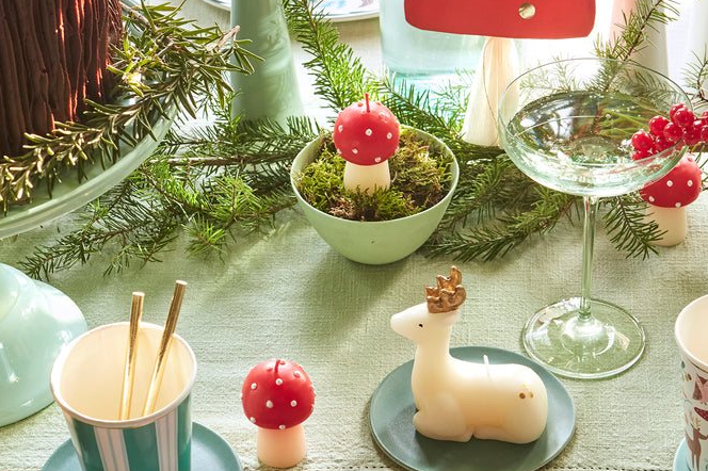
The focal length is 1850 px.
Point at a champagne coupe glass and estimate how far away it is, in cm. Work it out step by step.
Location: (592, 167)
Endpoints: (584, 376), (588, 59)
Size in pixels = sqrt((588 - 584)**2 + (376 - 59)**2) = 317 px
Actual size ~ 18.6 cm
Depth = focal length * actual size / size in pixels = 1850 * 18.6 / 317 = 108.5 cm
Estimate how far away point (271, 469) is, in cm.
104.4
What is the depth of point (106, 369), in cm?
100.2
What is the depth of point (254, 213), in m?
1.20
